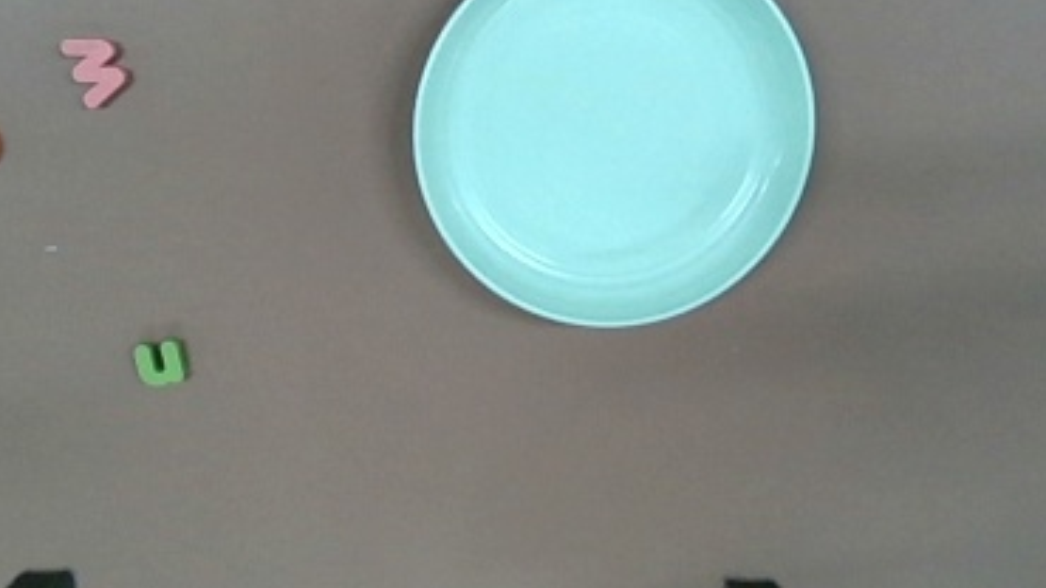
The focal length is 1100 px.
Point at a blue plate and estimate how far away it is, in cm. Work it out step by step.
Location: (617, 94)
Endpoints: (414, 128), (812, 128)
Size in the image = 812 - 414 = 398 px
True size ≈ 19.8 cm
Distance from the camera = focal length * true size / size in the image = 1100 * 19.8 / 398 = 54.7 cm
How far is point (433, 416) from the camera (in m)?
0.598
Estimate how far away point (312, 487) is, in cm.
60.5
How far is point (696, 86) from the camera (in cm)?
55.5
